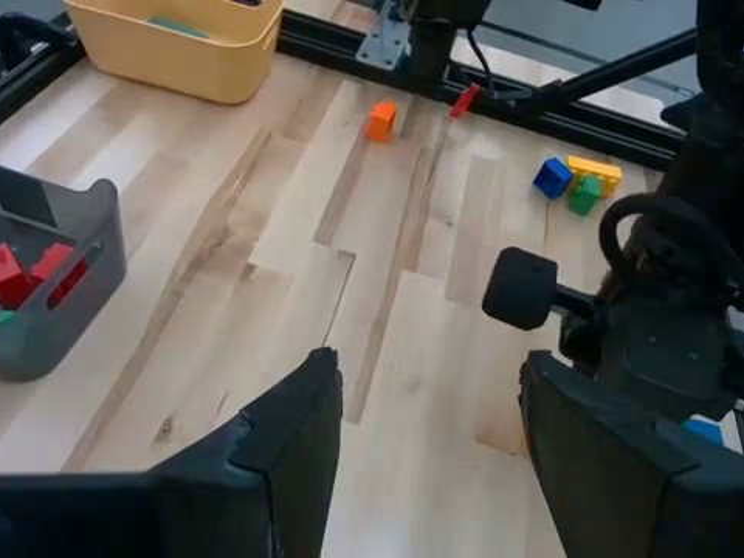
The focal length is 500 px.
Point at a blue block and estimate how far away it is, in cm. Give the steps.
Position in the image: (554, 179)
Edges: (544, 194), (563, 162)
Size in pixels = √((563 - 544)² + (194 - 162)²) = 37 px
Actual size ≈ 3.9 cm
Distance = focal length · actual size / size in pixels = 500 · 3.9 / 37 = 52.7 cm
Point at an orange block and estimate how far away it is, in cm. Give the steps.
Position in the image: (385, 110)
Edges: (376, 140), (386, 100)
Size in pixels = √((386 - 376)² + (140 - 100)²) = 41 px
Actual size ≈ 4.6 cm
Distance = focal length · actual size / size in pixels = 500 · 4.6 / 41 = 56.1 cm
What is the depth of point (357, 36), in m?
0.658
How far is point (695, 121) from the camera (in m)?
0.253
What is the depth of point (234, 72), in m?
0.512
